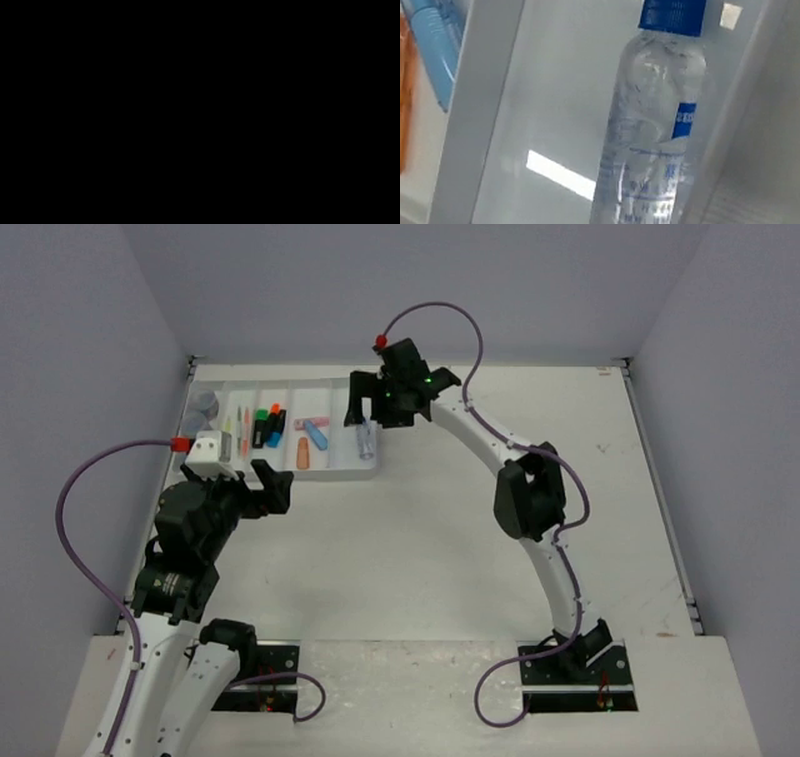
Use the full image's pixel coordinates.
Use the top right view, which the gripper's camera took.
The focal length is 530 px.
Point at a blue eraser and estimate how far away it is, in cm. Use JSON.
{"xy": [427, 20], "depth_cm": 24.1}
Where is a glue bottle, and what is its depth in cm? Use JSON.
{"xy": [647, 175], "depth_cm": 20.2}
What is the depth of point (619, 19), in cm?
22.0
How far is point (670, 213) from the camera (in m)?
0.21
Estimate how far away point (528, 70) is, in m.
0.24
